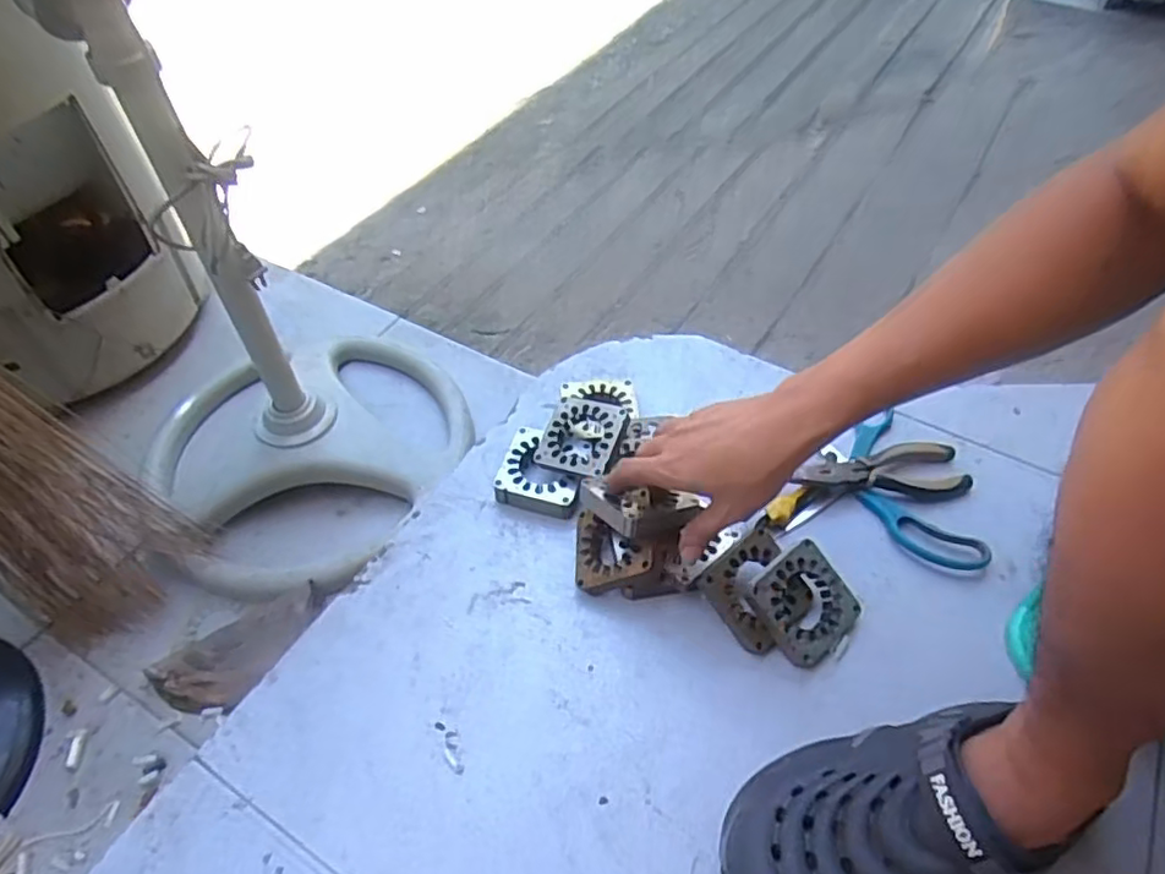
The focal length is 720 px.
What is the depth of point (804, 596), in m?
0.569
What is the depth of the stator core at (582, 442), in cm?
65.5
